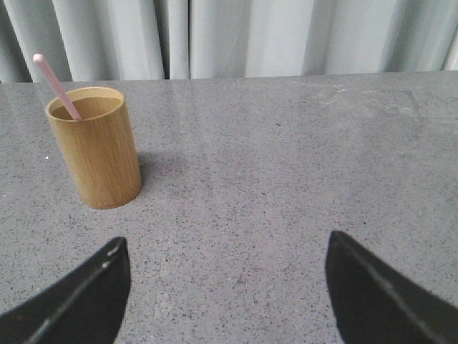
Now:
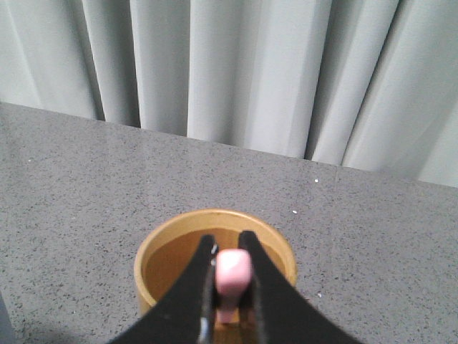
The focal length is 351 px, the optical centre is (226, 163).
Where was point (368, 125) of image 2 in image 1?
[196, 44]
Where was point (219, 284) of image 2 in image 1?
moved
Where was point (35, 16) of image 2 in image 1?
out of view
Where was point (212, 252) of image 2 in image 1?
on the gripper
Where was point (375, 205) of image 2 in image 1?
[209, 96]
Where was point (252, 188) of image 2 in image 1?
[127, 102]
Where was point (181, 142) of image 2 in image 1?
[69, 84]
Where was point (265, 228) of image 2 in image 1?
[108, 90]
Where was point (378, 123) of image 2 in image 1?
[202, 42]
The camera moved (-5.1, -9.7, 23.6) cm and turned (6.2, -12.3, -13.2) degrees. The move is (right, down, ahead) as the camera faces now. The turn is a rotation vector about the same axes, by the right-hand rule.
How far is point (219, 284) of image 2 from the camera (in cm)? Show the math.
Match in image 1: it moved, so can't triangulate
Depth by eye ≈ 8.6 cm
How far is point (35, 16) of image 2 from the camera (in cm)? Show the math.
Match in image 1: out of view, so can't triangulate
Depth by eye ≈ 51.5 cm
